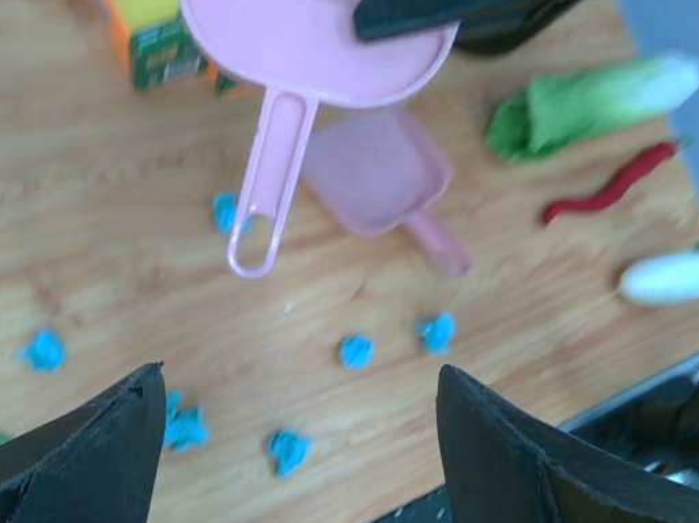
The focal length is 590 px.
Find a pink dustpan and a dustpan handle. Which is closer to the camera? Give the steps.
Pink dustpan: pixel (377, 169), depth ≈ 61.3 cm
Dustpan handle: pixel (288, 109), depth ≈ 24.9 cm
Compare the depths: 24.9 < 61.3
Closer: dustpan handle
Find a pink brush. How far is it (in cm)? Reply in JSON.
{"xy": [268, 19], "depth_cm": 24.5}
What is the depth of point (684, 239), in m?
0.74
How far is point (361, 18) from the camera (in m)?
0.24
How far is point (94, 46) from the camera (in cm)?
54.2
